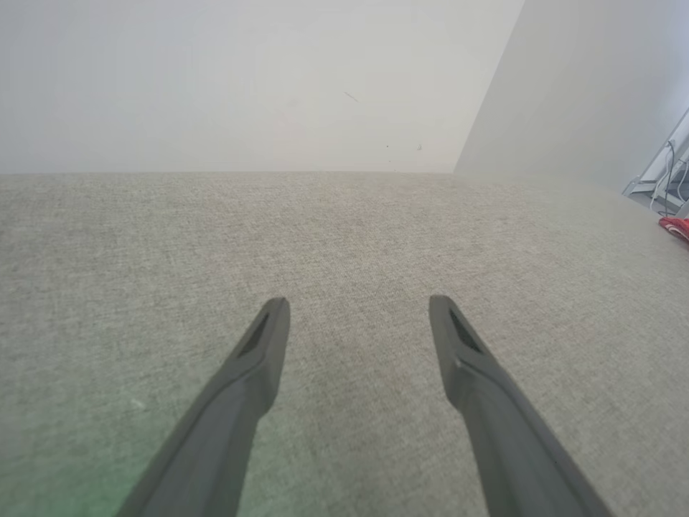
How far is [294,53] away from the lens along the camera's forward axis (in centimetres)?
39.8

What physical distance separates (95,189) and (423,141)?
1.574ft

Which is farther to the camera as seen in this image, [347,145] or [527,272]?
[347,145]

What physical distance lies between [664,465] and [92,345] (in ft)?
0.692

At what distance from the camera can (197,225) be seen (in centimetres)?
18.6

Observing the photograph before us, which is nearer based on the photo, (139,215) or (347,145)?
(139,215)

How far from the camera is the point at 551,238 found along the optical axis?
0.813ft

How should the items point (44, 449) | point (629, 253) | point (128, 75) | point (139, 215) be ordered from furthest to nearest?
point (128, 75) > point (629, 253) > point (139, 215) > point (44, 449)

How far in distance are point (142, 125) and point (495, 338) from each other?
15.36 inches

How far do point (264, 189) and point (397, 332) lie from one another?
0.138 metres

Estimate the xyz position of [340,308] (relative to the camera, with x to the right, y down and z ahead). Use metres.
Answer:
(-0.001, 0.022, 0.154)

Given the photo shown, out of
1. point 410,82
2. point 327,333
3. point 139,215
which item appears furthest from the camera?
point 410,82

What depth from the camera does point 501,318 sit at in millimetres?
165

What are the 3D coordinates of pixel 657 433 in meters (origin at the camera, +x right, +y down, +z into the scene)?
(0.126, 0.071, 0.132)

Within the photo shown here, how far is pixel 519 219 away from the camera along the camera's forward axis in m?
0.262

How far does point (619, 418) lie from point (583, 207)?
0.826 ft

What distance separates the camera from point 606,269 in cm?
22.6

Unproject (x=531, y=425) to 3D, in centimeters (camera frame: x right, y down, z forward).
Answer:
(3.3, 2.9, 6.0)

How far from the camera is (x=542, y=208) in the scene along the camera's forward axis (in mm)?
293

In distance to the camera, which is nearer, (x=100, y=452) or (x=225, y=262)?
(x=100, y=452)

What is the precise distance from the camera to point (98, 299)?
0.454 ft

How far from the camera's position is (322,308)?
0.152 m

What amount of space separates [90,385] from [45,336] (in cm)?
2.9
